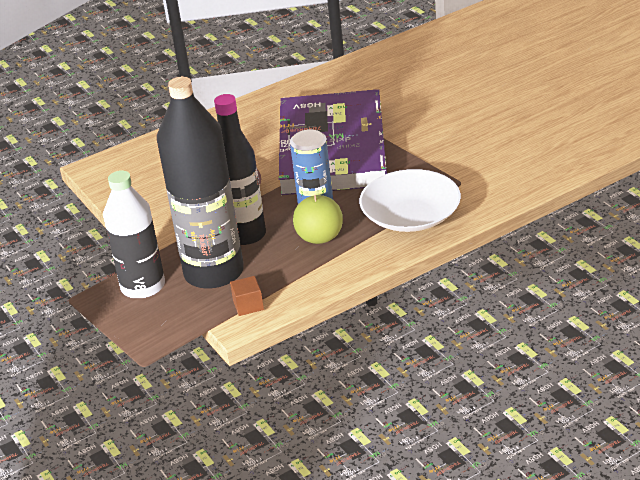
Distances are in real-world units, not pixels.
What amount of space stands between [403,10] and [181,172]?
285.6 centimetres

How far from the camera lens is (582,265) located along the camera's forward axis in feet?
11.275

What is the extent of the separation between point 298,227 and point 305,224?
1.6cm

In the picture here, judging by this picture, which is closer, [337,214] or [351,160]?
[337,214]

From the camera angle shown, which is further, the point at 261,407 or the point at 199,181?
the point at 261,407

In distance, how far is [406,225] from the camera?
2037mm

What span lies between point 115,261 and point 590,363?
5.005 ft

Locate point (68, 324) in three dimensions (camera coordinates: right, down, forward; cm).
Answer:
(-62.3, 20.9, 344.7)

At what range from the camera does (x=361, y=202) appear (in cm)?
204.8

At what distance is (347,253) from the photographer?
2009 millimetres

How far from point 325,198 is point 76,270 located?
1.743 m

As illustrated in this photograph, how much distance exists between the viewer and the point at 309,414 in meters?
3.109

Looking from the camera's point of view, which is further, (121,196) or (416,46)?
(416,46)

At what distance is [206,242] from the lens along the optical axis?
192.1cm

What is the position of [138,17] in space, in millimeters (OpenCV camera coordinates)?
(-617, -757, 4736)

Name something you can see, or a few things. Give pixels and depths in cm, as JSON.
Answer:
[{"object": "bottle", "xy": [199, 190], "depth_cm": 187.0}, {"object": "cube", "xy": [247, 296], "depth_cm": 189.7}]

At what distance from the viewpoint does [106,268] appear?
3.616 m

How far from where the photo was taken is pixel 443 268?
11.419ft
